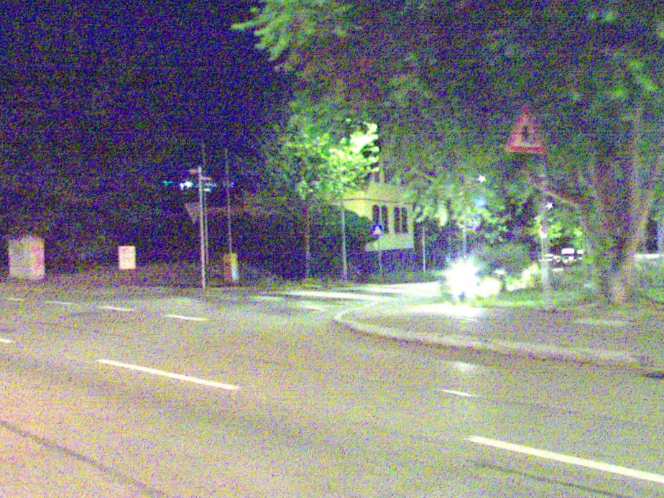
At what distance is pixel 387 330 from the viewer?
10.9m

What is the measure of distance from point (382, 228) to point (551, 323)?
27.2m

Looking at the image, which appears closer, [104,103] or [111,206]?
[104,103]

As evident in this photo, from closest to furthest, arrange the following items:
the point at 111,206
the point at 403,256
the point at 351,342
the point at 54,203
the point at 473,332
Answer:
the point at 473,332, the point at 351,342, the point at 54,203, the point at 111,206, the point at 403,256

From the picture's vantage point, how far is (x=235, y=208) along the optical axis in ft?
152

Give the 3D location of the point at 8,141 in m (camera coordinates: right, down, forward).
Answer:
(-12.58, -4.18, 31.31)

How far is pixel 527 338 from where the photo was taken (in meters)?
9.06

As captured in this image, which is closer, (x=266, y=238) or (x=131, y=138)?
(x=131, y=138)

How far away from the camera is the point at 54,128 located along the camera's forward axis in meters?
29.8

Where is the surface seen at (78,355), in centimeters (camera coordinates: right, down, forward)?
(-328, 136, 1037)

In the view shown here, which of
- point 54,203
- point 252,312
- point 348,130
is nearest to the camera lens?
point 348,130

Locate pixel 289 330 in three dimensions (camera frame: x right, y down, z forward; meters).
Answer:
(-0.65, 1.32, 12.43)

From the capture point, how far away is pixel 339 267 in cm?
3854

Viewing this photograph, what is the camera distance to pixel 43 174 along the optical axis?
29.9 metres

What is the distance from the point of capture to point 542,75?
1067cm

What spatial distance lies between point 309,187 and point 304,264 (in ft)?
10.4

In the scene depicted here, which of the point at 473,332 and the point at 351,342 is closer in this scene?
the point at 473,332

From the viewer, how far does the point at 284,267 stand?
125ft

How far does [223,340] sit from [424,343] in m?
3.26

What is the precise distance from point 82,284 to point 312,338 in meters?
20.9

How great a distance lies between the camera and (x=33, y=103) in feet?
103

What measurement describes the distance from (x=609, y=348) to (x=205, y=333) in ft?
23.1

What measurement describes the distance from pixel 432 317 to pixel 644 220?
3817mm
